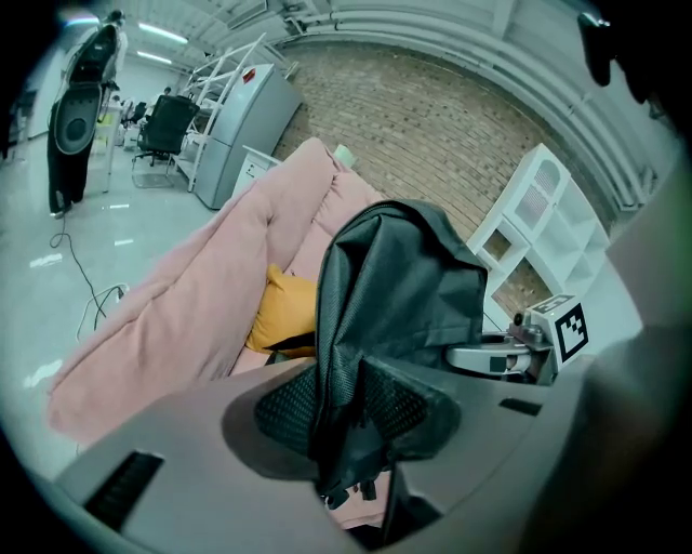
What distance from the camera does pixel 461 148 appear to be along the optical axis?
916 mm

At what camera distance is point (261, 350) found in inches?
10.92

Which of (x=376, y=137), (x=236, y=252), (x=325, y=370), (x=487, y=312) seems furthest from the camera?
(x=376, y=137)

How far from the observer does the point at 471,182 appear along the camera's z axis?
3.157 ft

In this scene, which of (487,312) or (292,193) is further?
(487,312)

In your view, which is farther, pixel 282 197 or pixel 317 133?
pixel 317 133

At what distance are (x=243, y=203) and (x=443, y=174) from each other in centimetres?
140.1

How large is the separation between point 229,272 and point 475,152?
167.7 cm

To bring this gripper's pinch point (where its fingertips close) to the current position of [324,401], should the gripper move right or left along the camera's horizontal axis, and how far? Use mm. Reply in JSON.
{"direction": "left", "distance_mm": 21}

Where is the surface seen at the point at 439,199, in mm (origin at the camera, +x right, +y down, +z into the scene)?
(741, -608, 1098)

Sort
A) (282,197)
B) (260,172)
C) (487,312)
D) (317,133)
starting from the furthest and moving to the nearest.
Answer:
1. (317,133)
2. (260,172)
3. (487,312)
4. (282,197)

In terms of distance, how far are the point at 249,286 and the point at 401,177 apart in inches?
54.21

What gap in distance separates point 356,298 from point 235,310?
197mm

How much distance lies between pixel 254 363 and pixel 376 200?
1.665 ft

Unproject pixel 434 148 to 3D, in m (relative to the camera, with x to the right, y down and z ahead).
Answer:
(0.711, -1.023, 0.999)

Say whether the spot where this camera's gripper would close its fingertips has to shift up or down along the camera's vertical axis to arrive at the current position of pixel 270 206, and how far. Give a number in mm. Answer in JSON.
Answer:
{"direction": "up", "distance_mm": 199}

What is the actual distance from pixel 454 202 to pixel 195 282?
58.70 inches

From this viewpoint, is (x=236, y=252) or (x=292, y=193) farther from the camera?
(x=292, y=193)

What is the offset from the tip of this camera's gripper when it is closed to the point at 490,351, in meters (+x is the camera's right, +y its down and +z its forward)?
(0.148, 0.025, 0.021)

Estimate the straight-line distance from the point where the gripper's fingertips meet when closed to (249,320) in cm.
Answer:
22.7

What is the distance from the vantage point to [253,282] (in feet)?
0.854

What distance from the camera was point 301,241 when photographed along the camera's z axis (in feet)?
1.321

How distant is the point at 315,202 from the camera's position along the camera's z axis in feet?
1.330

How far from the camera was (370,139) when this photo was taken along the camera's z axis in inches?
45.57

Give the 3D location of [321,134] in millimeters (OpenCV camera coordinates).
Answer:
(-224, -1408, 1297)

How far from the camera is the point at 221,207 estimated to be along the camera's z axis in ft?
4.673

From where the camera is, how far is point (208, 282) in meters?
0.177
